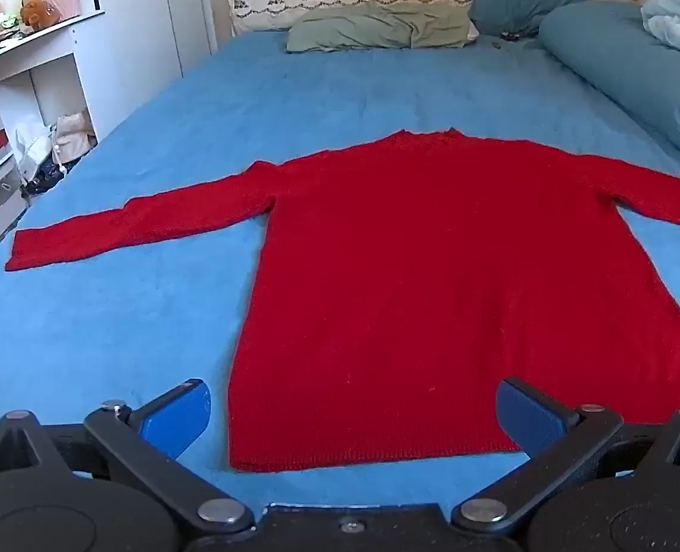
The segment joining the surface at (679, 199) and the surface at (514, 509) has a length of 27 in.
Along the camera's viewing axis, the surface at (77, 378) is 14 in out.
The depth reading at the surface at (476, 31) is 51 in.
